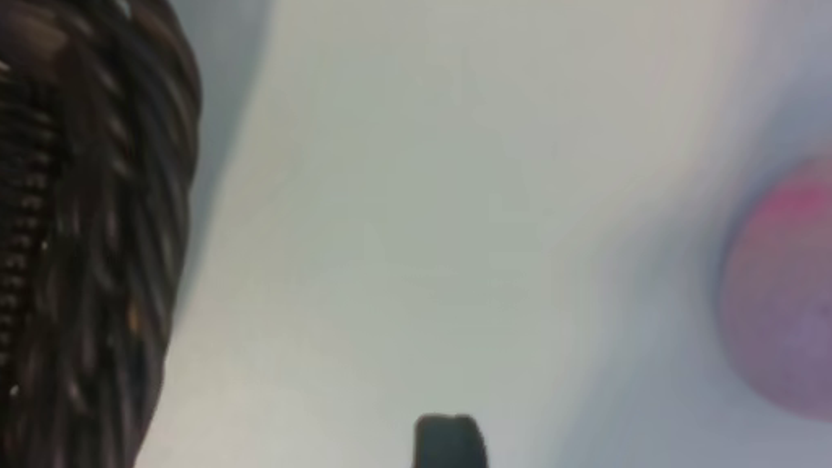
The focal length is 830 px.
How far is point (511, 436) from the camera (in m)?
0.289
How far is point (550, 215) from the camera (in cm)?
27.9
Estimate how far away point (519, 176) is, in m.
0.277
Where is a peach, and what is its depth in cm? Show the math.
Pixel: (797, 304)
Endpoints: (784, 171), (784, 408)
Size in pixels = 408 - 171 = 237 px
Physical size ≈ 8.1 cm
Depth = focal length × physical size / size in pixels = 830 × 8.1 / 237 = 28.4 cm
